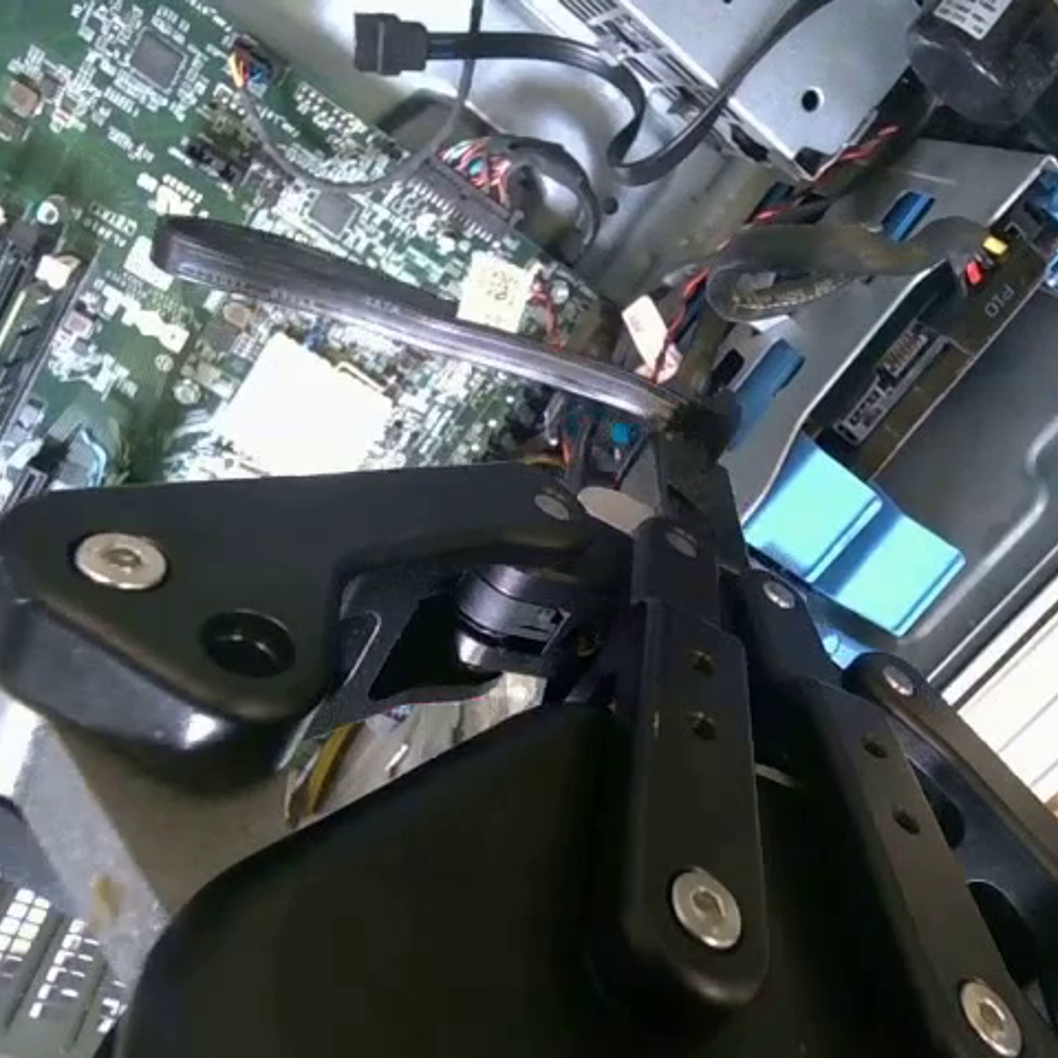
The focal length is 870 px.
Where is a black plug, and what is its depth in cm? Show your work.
Location: (391, 45)
Endpoints: (355, 44), (428, 44)
Size in pixels = 428 - 355 = 73 px
Actual size: about 1.9 cm
Depth = focal length * actual size / size in pixels = 870 * 1.9 / 73 = 22.6 cm
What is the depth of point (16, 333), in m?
0.258
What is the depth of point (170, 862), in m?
0.061
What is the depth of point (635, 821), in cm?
6.9
